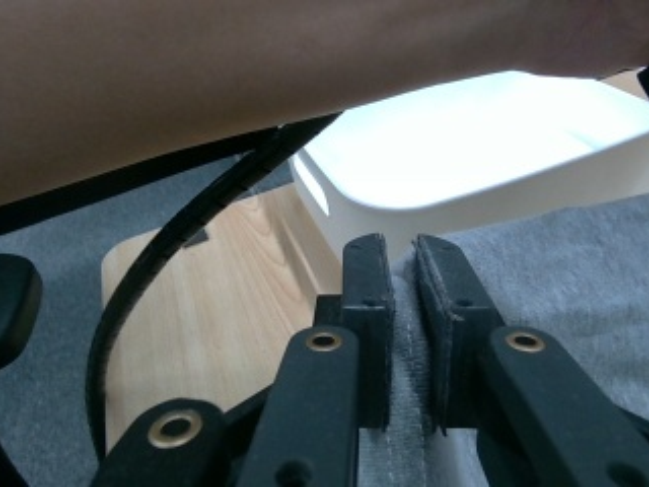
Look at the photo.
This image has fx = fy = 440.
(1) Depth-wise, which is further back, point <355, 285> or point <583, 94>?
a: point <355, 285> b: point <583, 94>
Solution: b
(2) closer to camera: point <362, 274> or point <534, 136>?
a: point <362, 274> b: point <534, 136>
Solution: a
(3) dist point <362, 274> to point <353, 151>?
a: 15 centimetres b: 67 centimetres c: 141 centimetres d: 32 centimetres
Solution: d
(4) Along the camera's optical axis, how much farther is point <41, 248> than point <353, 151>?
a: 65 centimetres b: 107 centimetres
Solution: b
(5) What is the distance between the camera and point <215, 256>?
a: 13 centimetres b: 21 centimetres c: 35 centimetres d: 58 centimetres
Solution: c
